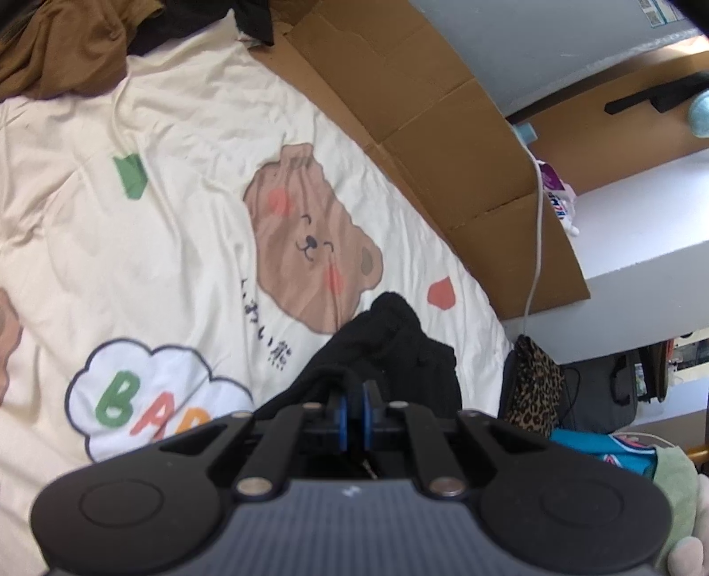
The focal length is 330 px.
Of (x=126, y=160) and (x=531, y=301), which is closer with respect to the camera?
(x=126, y=160)

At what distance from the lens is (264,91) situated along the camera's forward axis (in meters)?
0.362

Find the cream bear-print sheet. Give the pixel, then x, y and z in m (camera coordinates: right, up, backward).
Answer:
(176, 221), at (-0.157, 0.079, -0.258)

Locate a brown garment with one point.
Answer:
[57, 47]

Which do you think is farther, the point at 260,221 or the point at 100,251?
the point at 260,221

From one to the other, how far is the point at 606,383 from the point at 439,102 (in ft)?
2.946

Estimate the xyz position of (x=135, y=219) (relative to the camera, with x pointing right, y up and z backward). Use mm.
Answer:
(-187, 78, -233)

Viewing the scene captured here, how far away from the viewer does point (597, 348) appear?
1.902 feet

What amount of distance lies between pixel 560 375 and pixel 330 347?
584 millimetres

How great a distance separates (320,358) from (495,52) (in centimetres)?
57.1

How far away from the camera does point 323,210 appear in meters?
0.377

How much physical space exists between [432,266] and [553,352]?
394mm

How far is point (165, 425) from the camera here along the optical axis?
214mm

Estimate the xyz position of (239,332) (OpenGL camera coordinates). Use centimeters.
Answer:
(-9.8, -2.0, -27.7)

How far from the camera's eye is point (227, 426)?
84 mm

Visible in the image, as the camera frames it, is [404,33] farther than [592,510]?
Yes

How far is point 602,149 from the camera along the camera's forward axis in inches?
21.45

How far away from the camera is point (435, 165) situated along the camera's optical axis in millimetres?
527

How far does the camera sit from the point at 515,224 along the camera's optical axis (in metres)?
0.523
